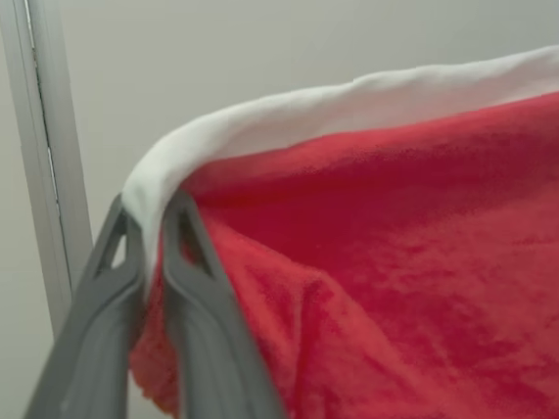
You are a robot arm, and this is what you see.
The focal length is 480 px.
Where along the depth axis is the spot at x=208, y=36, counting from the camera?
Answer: 62.6 cm from the camera.
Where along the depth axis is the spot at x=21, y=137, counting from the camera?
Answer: 50.9 cm from the camera.
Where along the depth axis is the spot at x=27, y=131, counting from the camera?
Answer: 51.5 cm from the camera.
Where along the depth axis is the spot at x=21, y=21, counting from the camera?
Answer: 49.1 cm from the camera.
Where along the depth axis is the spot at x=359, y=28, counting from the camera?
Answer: 77.2 cm from the camera.
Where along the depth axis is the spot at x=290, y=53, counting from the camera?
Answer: 70.5 cm from the camera.
